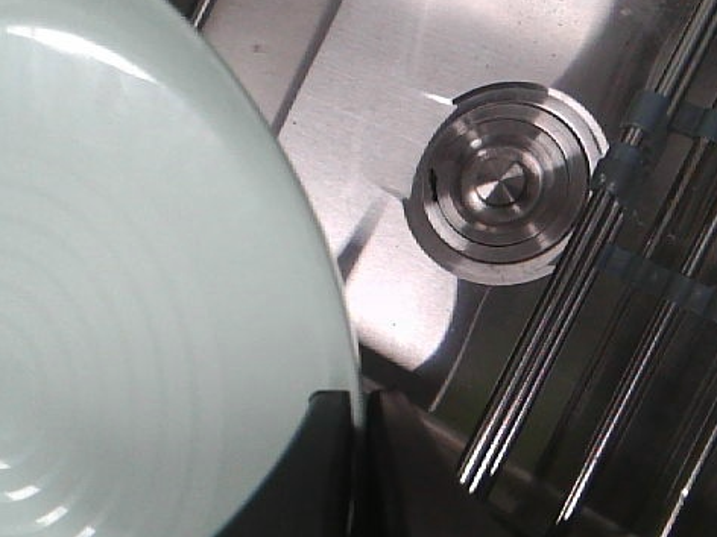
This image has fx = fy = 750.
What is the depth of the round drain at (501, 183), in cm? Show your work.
Real size ≈ 14.0 cm
Endpoints: (457, 275), (547, 88)
Apparent size = √((547 - 457)² + (275 - 88)²) = 208 px
Distance = focal length × real size / apparent size = 750 × 14.0 / 208 = 50.5 cm
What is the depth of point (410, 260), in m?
0.513
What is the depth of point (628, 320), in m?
0.439
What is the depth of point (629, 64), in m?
0.489
